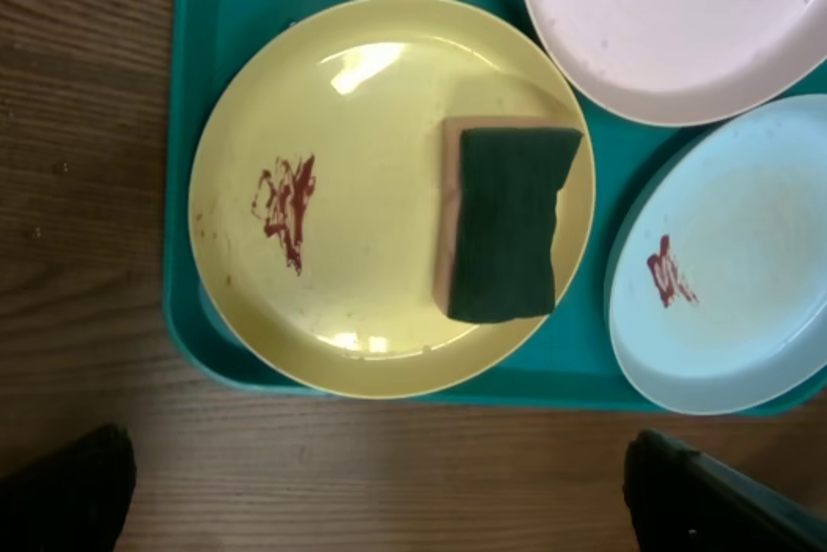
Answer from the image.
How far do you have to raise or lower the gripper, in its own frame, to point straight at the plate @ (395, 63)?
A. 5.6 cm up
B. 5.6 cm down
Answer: A
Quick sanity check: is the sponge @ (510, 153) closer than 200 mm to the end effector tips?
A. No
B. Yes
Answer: B
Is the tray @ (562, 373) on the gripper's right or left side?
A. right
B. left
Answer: A
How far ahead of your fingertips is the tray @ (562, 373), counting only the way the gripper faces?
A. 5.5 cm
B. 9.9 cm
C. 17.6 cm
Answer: C
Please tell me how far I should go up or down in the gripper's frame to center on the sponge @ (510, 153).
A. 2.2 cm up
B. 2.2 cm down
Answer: A
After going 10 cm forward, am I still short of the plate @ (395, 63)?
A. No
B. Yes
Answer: B
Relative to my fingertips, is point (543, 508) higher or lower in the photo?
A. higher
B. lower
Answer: B
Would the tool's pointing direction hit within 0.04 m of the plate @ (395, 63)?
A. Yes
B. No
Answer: B
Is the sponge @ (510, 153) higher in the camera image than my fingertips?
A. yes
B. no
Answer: A
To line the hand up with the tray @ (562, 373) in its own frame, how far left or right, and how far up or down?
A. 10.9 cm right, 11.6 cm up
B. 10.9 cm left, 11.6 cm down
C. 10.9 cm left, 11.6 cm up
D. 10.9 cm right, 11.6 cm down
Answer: D
